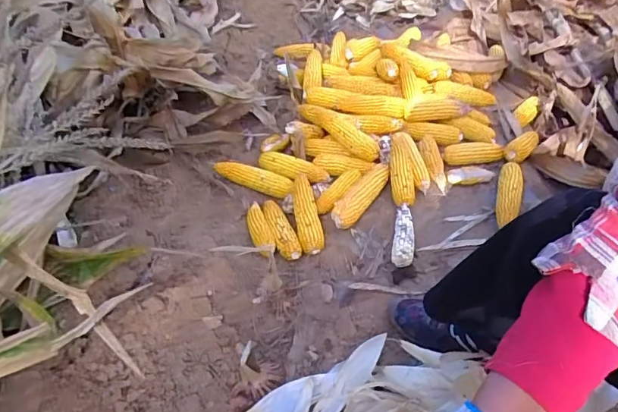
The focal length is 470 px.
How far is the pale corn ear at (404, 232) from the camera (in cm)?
102.2
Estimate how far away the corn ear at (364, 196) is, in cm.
108.3
